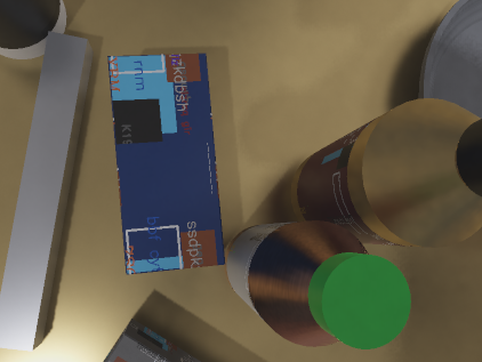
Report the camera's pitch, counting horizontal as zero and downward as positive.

78 degrees

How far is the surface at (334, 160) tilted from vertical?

0 degrees

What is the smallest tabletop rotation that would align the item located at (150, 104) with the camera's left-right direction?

85 degrees

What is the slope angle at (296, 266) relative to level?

65 degrees

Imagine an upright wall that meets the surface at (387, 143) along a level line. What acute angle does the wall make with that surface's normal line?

56 degrees

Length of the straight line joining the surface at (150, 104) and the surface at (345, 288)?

15 cm

